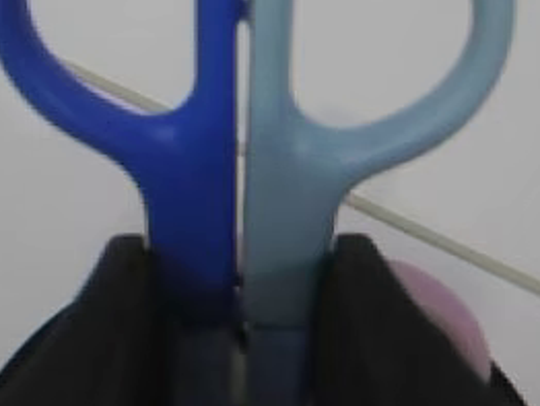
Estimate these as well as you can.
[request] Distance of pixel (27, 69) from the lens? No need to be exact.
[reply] ~10 cm
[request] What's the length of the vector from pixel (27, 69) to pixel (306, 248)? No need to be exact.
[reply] ~4 cm
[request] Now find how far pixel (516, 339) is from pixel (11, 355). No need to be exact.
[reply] ~13 cm
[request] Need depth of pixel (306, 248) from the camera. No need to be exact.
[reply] ~11 cm
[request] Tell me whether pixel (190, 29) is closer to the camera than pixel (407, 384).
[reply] No
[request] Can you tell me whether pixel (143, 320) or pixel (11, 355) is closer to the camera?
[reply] Pixel (143, 320)
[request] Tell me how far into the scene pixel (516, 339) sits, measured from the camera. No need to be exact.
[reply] ~27 cm
